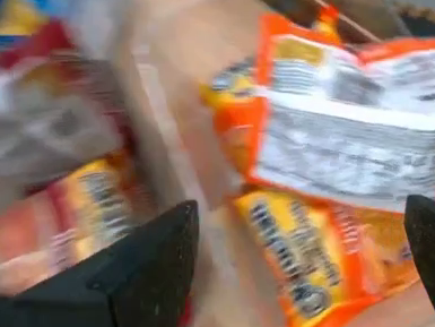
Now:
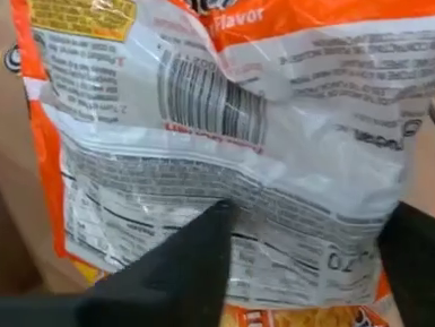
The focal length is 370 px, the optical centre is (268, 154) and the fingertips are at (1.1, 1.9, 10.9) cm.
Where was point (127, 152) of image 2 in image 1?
[312, 110]
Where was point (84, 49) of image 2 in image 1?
[302, 65]
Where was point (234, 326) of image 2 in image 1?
[336, 236]
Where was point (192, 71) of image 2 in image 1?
[349, 78]
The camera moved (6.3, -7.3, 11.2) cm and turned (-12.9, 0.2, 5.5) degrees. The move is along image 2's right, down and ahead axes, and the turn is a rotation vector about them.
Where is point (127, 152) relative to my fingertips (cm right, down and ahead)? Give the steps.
Same point in image 1: (312, 110)
Lens distortion: small
Without the rotation = (312, 110) rotated by (12.9, -0.2, -5.5) degrees = (304, 18)
Shift in x = 304 - 127 = 177 px
Pixels from centre = 304 - 268 = 36 px
Depth = (focal length × move right - pixels from centre × move ahead) / shift = (370 × 6.3 - 36 × 11.2) / 177 = (2331 - 403.2) / 177 = 1927.8 / 177 = 10.9 cm
Right of the camera = (x - centre x) × depth / focal length = (127 - 268) × 10.9 / 370 = -4.2 cm
Down from the camera = (y - centre y) × depth / focal length = (152 - 154) × 10.9 / 370 = -0.1 cm
From the fingertips = (right, down, depth) - fingertips = (-4.2, -0.1, 10.9) - (1.1, 1.9, 10.9) = (-5.3, -2.0, 0.0) cm
Between the fingers? no
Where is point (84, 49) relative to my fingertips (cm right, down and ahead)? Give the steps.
Same point in image 1: (302, 65)
Lens distortion: small
Without the rotation = (302, 65) rotated by (12.9, -0.2, -5.5) degrees = (290, -33)
Shift in x = 290 - 84 = 206 px
Pixels from centre = 290 - 268 = 22 px
Depth = (focal length × move right - pixels from centre × move ahead) / shift = (370 × 6.3 - 22 × 11.2) / 206 = (2331 - 246.4) / 206 = 2084.6 / 206 = 10.1 cm
Right of the camera = (x - centre x) × depth / focal length = (84 - 268) × 10.1 / 370 = -5.0 cm
Down from the camera = (y - centre y) × depth / focal length = (49 - 154) × 10.1 / 370 = -2.9 cm
From the fingertips = (right, down, depth) - fingertips = (-5.0, -2.9, 10.1) - (1.1, 1.9, 10.9) = (-6.1, -4.8, -0.8) cm
Between the fingers? no
